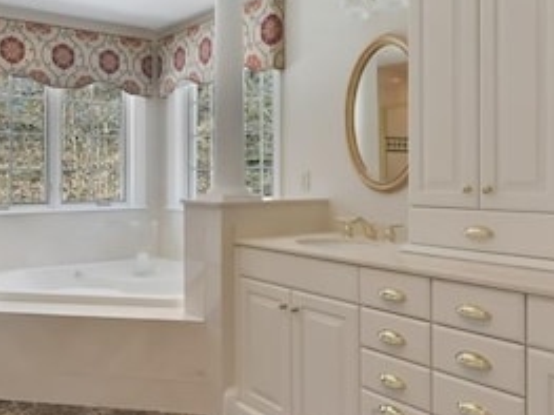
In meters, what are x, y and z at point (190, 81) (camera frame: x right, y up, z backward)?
(-0.67, 0.96, -4.21)

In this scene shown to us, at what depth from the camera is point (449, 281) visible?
188 centimetres

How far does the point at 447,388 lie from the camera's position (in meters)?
1.89

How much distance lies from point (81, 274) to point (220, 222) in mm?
1811

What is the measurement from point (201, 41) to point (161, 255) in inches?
69.6

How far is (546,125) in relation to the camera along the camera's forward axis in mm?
1902

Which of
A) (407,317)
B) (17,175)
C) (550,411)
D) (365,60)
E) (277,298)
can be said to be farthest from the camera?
(17,175)

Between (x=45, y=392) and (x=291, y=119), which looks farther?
(x=291, y=119)

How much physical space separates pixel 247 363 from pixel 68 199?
7.68ft

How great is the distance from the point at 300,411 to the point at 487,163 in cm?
126

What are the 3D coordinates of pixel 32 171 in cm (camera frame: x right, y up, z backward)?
(-187, 28, -416)

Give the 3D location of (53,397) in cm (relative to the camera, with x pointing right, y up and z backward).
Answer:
(-118, -99, -292)

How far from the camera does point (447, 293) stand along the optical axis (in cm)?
189

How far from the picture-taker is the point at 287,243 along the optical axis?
2.66m

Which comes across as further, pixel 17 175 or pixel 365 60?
pixel 17 175

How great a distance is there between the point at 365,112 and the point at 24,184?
262 centimetres

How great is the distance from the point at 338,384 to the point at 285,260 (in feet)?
1.81

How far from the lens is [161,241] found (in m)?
4.67

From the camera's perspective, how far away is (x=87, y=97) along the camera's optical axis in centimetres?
440

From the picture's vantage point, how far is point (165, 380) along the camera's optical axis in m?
2.88

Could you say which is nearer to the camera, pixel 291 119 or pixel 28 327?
pixel 28 327

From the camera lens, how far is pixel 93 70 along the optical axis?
4209 millimetres

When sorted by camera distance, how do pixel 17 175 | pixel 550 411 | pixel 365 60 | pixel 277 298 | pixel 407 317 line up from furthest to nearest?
pixel 17 175, pixel 365 60, pixel 277 298, pixel 407 317, pixel 550 411
